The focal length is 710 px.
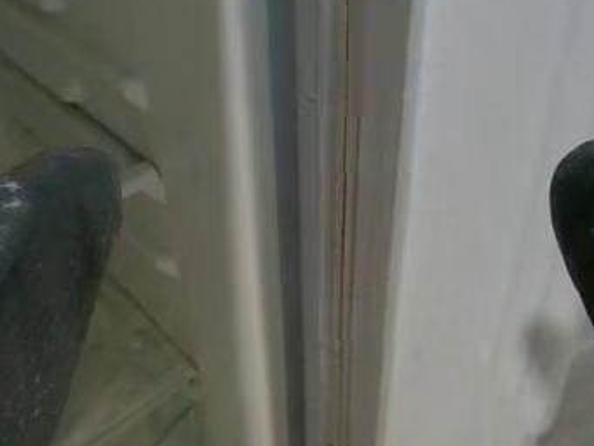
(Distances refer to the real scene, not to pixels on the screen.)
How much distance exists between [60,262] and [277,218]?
0.251m

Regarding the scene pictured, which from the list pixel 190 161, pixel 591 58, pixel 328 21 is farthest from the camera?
pixel 190 161

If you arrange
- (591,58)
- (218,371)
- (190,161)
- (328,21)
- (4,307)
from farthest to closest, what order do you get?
(218,371), (190,161), (328,21), (591,58), (4,307)

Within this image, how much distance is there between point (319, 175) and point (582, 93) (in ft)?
0.404

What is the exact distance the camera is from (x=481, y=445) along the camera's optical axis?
1.140 ft

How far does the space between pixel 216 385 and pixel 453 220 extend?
0.774ft

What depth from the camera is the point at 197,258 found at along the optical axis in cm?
38.8

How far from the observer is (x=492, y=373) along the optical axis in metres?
0.312

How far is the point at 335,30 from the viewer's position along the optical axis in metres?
0.259

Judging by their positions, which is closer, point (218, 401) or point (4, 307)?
point (4, 307)

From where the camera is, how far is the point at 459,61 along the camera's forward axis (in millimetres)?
236

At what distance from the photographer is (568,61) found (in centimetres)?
20.9

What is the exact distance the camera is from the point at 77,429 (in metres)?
0.501

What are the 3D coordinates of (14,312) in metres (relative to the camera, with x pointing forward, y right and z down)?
(0.068, -0.027, 0.008)

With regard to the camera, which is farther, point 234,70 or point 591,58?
point 234,70

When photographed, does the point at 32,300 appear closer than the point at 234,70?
Yes

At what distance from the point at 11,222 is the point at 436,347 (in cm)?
27.1

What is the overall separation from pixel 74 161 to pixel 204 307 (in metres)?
0.327

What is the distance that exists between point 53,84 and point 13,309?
1.300 feet

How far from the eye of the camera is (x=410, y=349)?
33.3 centimetres

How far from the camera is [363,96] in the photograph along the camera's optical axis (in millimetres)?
274

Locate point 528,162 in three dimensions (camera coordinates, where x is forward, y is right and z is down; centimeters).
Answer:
(23.7, 7.8, -2.0)

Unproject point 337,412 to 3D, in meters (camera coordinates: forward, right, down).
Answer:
(0.403, 0.022, 0.104)
